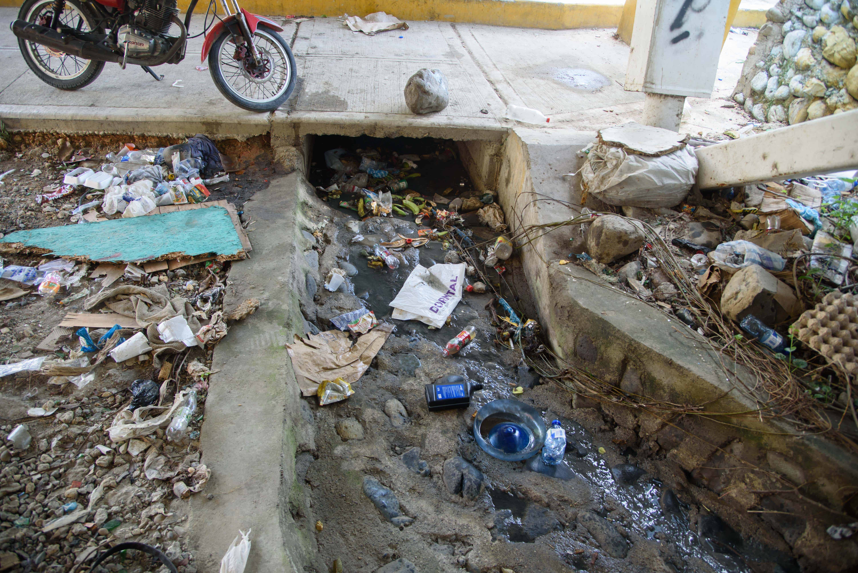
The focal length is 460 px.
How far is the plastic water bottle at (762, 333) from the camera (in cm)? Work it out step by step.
Opposite edges: (742, 320), (784, 349)
Real size ≈ 25.4 cm
Size in the image = √((784 - 742)² + (349 - 320)²) = 51 px
Distance from the camera = focal length × real size / size in the image = 460 × 25.4 / 51 = 229.1 cm
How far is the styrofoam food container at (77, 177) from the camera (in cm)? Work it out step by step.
Opposite edges: (66, 184), (91, 169)
Real size ≈ 21.3 cm
Size in the image = √((91 - 66)² + (184 - 169)²) = 29 px
Distance from the camera = focal length × real size / size in the image = 460 × 21.3 / 29 = 337.9 cm
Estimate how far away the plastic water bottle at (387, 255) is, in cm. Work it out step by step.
Opposite edges: (373, 244), (397, 267)
Real size ≈ 25.8 cm
Size in the image = √((397 - 373)² + (267 - 244)²) = 33 px
Distance from the camera = focal length × real size / size in the image = 460 × 25.8 / 33 = 359.6 cm
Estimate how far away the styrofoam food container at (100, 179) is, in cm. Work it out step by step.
Opposite edges: (85, 180), (112, 180)
Real size ≈ 19.5 cm
Size in the image = 112 - 85 = 27 px
Distance from the camera = focal length × real size / size in the image = 460 × 19.5 / 27 = 332.2 cm
